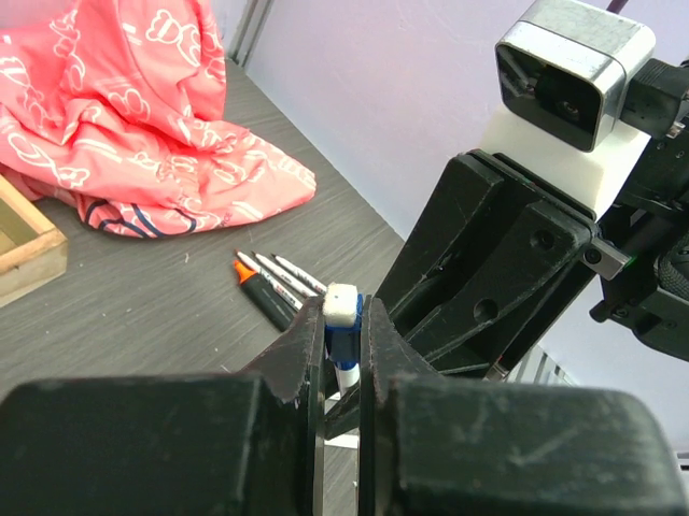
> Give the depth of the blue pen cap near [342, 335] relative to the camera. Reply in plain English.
I'd estimate 12.7 cm.
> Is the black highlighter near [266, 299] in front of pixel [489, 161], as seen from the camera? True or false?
False.
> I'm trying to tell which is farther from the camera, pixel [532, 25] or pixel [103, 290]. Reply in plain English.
Probably pixel [103, 290].
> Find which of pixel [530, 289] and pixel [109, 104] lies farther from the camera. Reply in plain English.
Pixel [109, 104], it's more distant.
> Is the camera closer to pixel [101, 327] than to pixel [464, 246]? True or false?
False.
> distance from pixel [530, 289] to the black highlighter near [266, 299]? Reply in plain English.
35.8 cm
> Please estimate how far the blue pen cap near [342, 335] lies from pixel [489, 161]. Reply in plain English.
My estimate is 9.4 cm.
